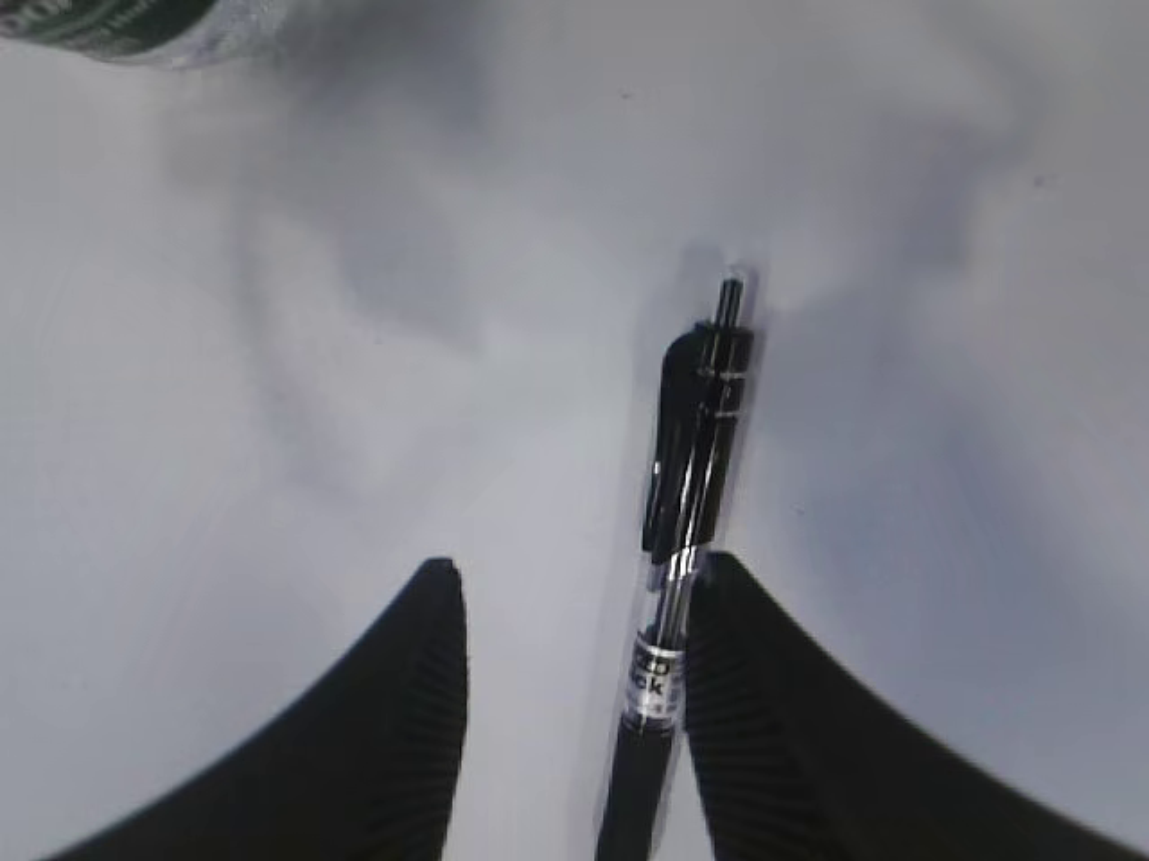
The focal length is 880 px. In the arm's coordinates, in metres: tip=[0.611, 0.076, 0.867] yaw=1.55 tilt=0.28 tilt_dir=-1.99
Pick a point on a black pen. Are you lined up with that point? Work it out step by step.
Black pen: pixel (708, 359)
Where the gripper would land: (646, 420)
Offset right in the image ~ 0.013 m
Offset up in the image ~ 0.016 m
Image right, in the arm's axes = (cos(yaw), sin(yaw)) = (cos(1.55), sin(1.55)) = (0.021, 1.000)
Image up, in the arm's axes = (-sin(yaw), cos(yaw)) = (-1.000, 0.021)
Move = offset right * image right + offset up * image up = 0.013 * (0.021, 1.000) + 0.016 * (-1.000, 0.021) = (-0.016, 0.013) m
New position = tip + move = (0.611, 0.076) + (-0.016, 0.013) = (0.595, 0.089) m
Distance to move = sqrt((-0.016)**2 + 0.013**2) = 0.021 m
Lined up (within 0.02 m)? 0.021 >= 0.02, so no
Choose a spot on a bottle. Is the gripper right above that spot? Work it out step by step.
Bottle: pixel (176, 34)
Where the gripper would land: (646, 420)
Offset right in the image ~ -0.079 m
Offset up in the image ~ 0.073 m
Image right, in the arm's axes = (cos(yaw), sin(yaw)) = (cos(1.55), sin(1.55)) = (0.021, 1.000)
Image up, in the arm's axes = (-sin(yaw), cos(yaw)) = (-1.000, 0.021)
Move = offset right * image right + offset up * image up = -0.079 * (0.021, 1.000) + 0.073 * (-1.000, 0.021) = (-0.075, -0.077) m
New position = tip + move = (0.611, 0.076) + (-0.075, -0.077) = (0.536, -0.001) m
Distance to move = sqrt((-0.075)**2 + (-0.077)**2) = 0.107 m
Lined up (within 0.02 m)? 0.107 >= 0.02, so no
